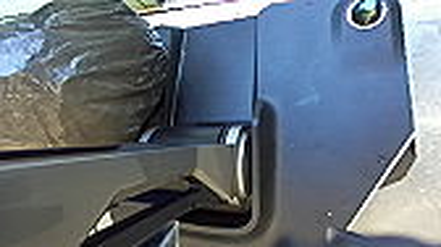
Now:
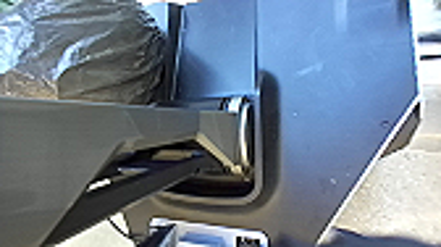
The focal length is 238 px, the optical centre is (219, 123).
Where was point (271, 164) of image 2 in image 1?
[268, 194]
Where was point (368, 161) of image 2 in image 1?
[364, 195]
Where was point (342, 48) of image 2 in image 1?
[339, 81]
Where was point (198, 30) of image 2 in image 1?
[198, 54]
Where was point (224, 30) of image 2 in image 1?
[224, 55]
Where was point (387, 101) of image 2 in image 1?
[383, 135]
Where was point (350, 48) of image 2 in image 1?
[347, 82]
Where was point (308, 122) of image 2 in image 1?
[305, 153]
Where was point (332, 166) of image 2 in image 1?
[328, 199]
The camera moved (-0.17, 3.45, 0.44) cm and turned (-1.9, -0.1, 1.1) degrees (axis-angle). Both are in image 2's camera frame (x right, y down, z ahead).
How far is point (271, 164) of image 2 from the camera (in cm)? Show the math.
Same point in image 1: (268, 194)
Lens distortion: small
With the camera's turn undone = (268, 194) rotated by (1.9, 0.1, -1.1) degrees = (269, 185)
Disparity in y = 185 − 164 = 21 px
Pixels from centre = 185 − 123 = 62 px
Depth = (focal length × move down − pixels from centre × move ahead) / disparity = (238 × 3.45 − 62 × 0.44) / 21 = (821.1 − 27.28) / 21 = 793.82 / 21 = 37.8 cm
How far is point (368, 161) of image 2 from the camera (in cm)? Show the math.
Same point in image 1: (364, 195)
Lens distortion: small
With the camera's turn undone = (364, 195) rotated by (1.9, 0.1, -1.1) degrees = (365, 184)
Disparity in y = 184 − 161 = 23 px
Pixels from centre = 184 − 123 = 61 px
Depth = (focal length × move down − pixels from centre × move ahead) / disparity = (238 × 3.45 − 61 × 0.44) / 23 = (821.1 − 26.84) / 23 = 794.26 / 23 = 34.5 cm
